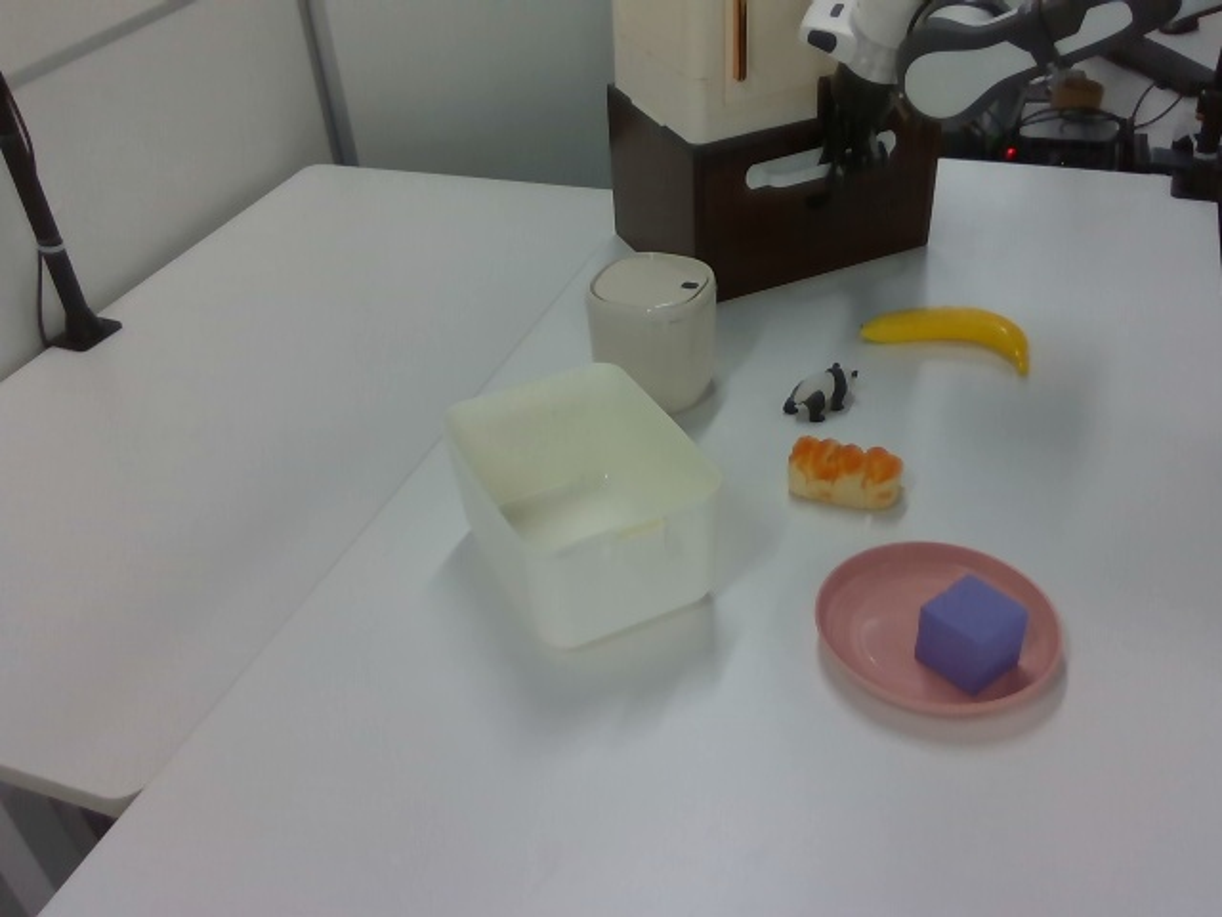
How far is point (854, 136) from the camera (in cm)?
131.4
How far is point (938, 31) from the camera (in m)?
1.065
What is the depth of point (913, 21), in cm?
115.8
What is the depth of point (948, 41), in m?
1.060
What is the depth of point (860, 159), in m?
1.312
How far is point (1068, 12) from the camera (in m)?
0.991
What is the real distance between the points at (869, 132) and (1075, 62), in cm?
30.5
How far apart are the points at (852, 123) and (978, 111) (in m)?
0.230
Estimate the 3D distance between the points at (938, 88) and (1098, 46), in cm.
14.1
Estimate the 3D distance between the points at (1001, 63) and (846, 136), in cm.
29.0
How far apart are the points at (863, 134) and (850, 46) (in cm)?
11.6
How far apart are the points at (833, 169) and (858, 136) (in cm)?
7.3
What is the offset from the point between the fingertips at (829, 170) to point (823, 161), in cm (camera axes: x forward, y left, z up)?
0.0, 0.7, 1.1
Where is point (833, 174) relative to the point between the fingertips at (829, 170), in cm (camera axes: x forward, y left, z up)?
-2.1, -0.1, -1.0
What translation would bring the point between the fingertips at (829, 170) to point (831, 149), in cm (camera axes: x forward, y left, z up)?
-1.6, 0.1, 2.1
